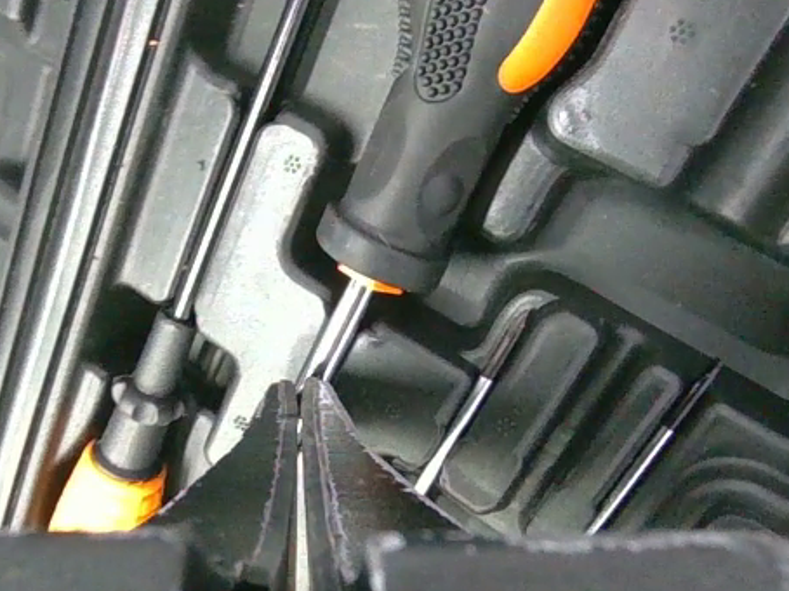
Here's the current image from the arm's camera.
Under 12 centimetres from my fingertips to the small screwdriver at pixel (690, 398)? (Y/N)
Y
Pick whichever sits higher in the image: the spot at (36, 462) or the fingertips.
the fingertips
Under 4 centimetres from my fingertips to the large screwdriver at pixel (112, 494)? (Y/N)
N
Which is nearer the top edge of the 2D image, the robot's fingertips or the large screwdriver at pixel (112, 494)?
the robot's fingertips
